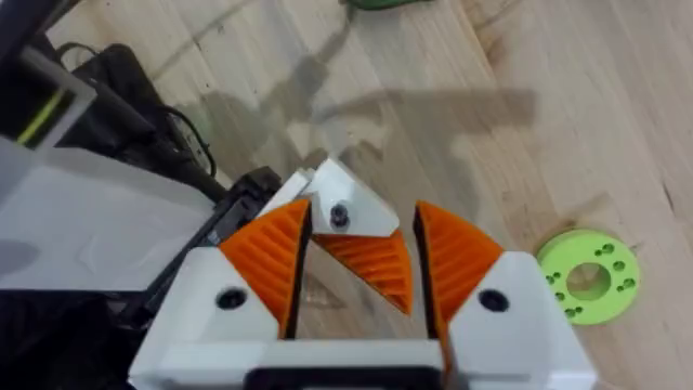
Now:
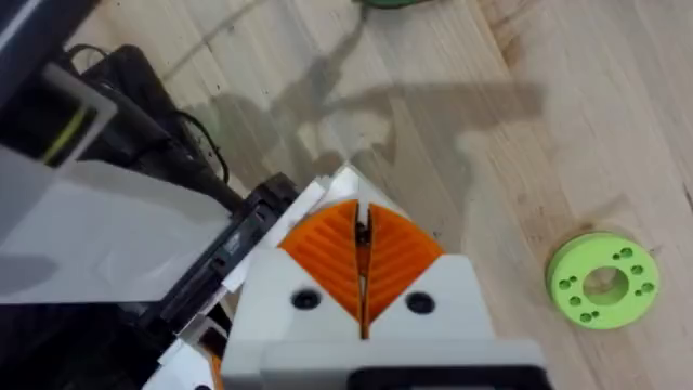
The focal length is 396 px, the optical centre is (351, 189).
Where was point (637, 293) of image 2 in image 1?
[619, 288]
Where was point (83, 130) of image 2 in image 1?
[63, 114]
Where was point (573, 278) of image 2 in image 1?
[557, 274]
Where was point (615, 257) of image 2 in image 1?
[597, 253]
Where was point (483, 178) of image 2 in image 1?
[468, 176]
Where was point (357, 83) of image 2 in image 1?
[345, 83]
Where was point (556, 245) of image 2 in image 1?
[540, 242]
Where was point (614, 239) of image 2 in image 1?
[596, 236]
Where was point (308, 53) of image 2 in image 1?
[296, 53]
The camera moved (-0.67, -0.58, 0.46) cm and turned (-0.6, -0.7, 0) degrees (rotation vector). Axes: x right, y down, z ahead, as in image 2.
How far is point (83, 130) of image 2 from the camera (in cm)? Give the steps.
Match in image 1: (63, 114)
Lens distortion: small
Corrected for the turn = (63, 114) rotated by (0.6, 0.7, 0) degrees = (70, 110)
Parallax in y = 110 − 130 = -20 px
Pixels from centre = 110 − 189 = -79 px
Depth = (focal length × move down − pixels from centre × move ahead) / parallax = (396 × (-0.58) − (-79) × 0.46) / (-20) = (-229.68 − (-36.34)) / (-20) = -193.34 / (-20) = 9.7 cm
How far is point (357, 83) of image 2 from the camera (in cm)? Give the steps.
Match in image 1: (345, 83)
Lens distortion: small
Corrected for the turn = (345, 83) rotated by (0.6, 0.7, 0) degrees = (350, 79)
Parallax in x = 350 − 357 = -7 px, too small to triangulate
Depth ≈ 35.1 cm
